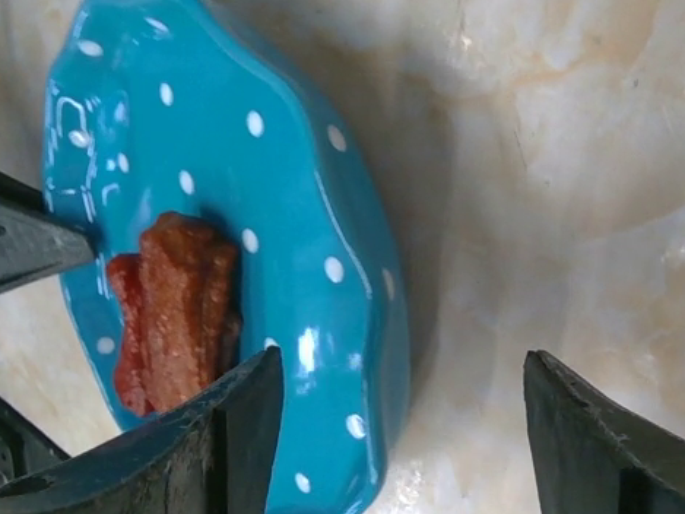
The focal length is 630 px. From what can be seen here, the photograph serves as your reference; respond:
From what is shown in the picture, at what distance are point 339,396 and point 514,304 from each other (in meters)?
0.06

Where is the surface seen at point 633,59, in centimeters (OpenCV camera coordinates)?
(6.6, -4.5, 13.7)

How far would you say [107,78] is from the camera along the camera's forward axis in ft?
0.77

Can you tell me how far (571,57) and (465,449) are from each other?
11.9 centimetres

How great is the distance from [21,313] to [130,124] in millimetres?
200

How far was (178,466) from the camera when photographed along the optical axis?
86 millimetres

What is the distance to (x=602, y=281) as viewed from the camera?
0.502 feet

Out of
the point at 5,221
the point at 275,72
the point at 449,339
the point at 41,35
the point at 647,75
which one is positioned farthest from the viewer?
the point at 41,35

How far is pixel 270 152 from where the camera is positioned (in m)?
0.18

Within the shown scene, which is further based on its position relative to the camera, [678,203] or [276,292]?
[276,292]

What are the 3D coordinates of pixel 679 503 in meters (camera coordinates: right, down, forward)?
(0.035, 0.026, 0.061)

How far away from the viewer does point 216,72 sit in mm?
191

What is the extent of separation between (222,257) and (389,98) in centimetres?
7.0

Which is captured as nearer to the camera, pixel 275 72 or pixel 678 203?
pixel 678 203

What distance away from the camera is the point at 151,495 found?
3.05 inches

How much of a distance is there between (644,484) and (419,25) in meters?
0.14

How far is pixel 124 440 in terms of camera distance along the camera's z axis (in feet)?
0.32

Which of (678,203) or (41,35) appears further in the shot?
(41,35)

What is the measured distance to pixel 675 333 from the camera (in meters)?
0.14

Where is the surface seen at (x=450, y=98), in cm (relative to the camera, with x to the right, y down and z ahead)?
(3.0, -4.3, 17.0)

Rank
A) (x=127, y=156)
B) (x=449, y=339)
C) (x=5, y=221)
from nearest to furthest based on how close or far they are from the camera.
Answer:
(x=449, y=339), (x=127, y=156), (x=5, y=221)

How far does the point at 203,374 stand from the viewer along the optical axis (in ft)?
0.67

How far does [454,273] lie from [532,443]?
60 mm
